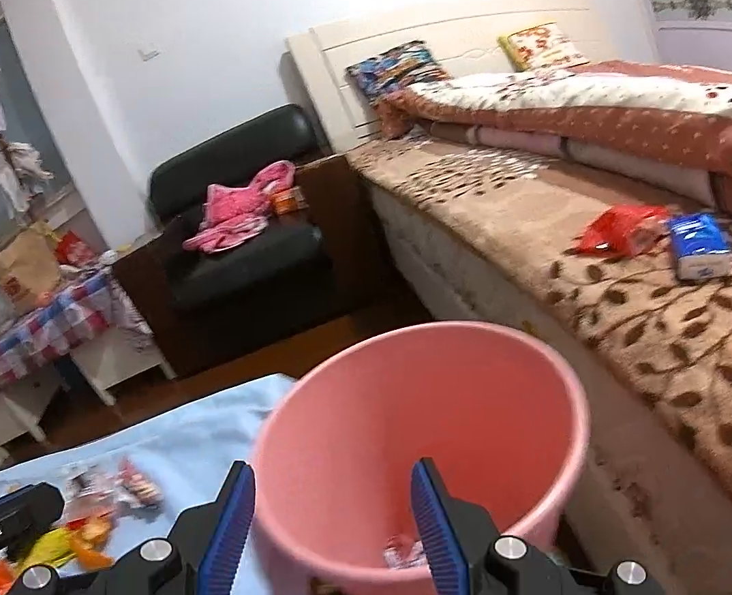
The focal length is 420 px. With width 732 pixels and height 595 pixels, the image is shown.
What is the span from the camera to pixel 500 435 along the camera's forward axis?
31.0 cm

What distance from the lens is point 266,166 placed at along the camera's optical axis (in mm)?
1634

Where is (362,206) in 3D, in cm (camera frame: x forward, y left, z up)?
(135.8, 0.8, 30.0)

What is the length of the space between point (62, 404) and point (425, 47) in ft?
8.275

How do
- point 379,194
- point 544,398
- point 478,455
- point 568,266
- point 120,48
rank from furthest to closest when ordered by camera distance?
1. point 120,48
2. point 379,194
3. point 568,266
4. point 478,455
5. point 544,398

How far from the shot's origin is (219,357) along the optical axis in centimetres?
148.2

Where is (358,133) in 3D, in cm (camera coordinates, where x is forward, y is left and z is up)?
(180.1, 2.3, 74.3)

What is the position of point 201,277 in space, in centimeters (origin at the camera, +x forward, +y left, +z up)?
(136.7, 56.0, 8.2)

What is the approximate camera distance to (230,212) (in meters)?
1.555

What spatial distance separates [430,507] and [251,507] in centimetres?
5.2

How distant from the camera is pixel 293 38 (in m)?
1.620

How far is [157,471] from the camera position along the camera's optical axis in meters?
0.336

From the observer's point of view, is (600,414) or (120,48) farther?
(120,48)

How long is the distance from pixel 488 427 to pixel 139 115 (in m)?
2.080

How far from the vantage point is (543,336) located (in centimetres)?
46.2

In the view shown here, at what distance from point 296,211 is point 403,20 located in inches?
41.84

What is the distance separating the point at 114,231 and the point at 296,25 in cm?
133.2

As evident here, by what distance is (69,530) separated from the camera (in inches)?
10.29

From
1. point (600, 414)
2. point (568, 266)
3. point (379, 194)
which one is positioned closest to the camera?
point (600, 414)

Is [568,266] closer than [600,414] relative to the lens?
No

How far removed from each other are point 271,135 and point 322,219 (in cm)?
64.1

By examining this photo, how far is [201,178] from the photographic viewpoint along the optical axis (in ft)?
5.531

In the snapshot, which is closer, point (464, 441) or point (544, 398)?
point (544, 398)
